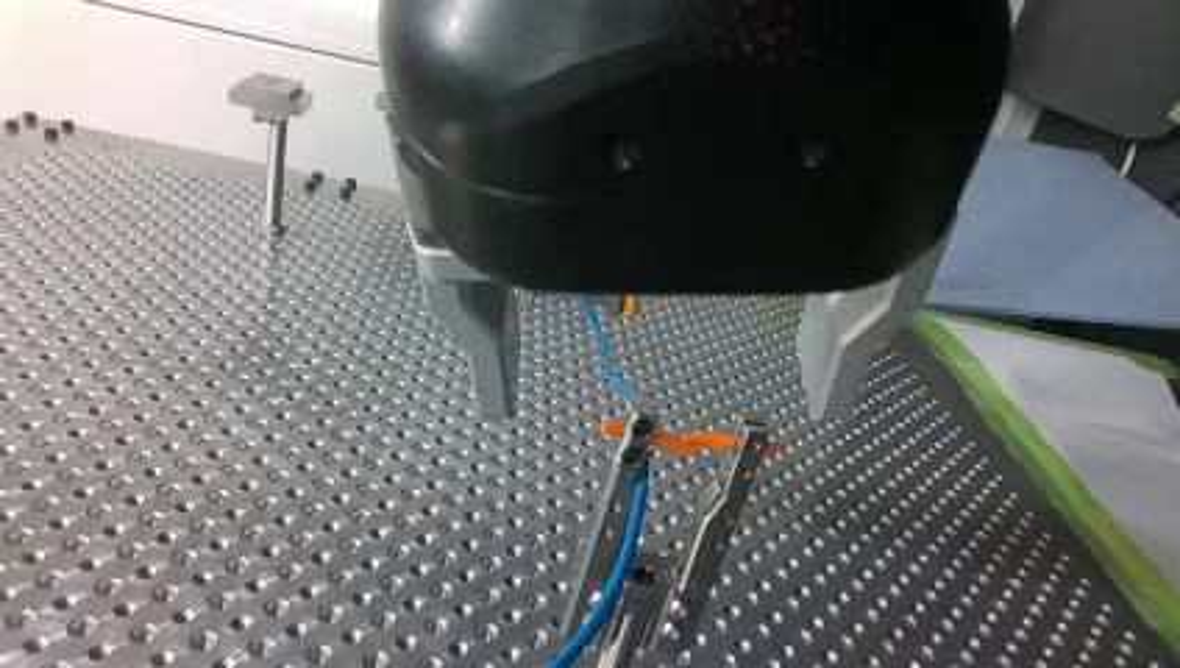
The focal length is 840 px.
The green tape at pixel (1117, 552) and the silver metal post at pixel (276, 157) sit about 61.0 cm from each other.
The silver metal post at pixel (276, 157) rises 7.7 cm from the table.
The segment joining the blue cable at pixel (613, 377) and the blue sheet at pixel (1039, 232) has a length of 73.9 cm.
